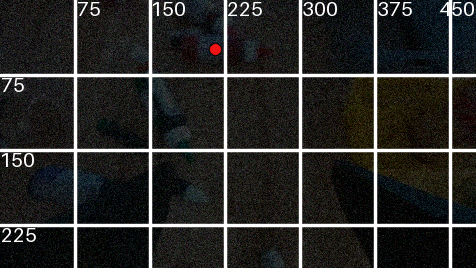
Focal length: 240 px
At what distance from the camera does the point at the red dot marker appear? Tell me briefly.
About 29.9 centimetres.

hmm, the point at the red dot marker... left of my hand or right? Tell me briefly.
Left.

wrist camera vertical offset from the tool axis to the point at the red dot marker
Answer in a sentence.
The point at the red dot marker is 4.6 centimetres up.

